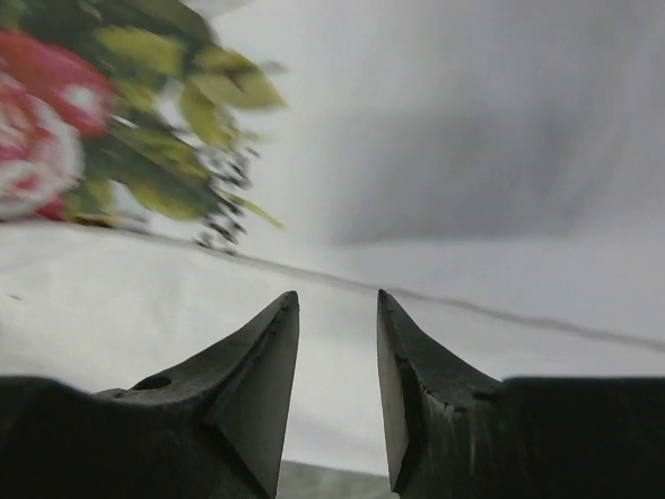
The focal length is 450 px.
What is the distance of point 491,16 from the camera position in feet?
0.458

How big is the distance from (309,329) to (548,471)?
0.179 metres

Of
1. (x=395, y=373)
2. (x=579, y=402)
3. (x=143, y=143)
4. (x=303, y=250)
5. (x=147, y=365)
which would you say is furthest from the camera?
(x=147, y=365)

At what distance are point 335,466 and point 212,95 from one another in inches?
8.19

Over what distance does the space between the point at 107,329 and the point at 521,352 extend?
0.636ft

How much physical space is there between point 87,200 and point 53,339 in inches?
3.09

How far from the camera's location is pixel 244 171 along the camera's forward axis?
0.168 metres

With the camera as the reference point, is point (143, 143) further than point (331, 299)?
No

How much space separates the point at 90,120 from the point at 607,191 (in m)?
0.195

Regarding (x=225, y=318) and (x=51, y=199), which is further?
(x=225, y=318)

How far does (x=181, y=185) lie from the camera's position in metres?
0.171

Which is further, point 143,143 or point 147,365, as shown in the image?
point 147,365

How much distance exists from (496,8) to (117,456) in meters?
0.154

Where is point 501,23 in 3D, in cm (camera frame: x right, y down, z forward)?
(5.5, -7.3, 14.0)

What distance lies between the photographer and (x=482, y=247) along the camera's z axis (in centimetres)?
18.1

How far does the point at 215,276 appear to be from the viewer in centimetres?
19.1

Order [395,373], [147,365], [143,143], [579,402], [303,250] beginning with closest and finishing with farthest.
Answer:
[579,402] → [395,373] → [143,143] → [303,250] → [147,365]

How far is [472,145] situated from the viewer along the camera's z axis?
0.160m

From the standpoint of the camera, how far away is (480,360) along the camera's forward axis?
212 millimetres

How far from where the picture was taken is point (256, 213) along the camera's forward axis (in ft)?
0.579

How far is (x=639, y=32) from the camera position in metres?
0.140

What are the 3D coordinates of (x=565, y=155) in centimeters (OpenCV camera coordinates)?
(8.7, -3.5, 16.1)

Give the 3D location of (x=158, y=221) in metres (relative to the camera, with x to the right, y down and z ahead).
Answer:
(-0.069, -0.011, 0.179)
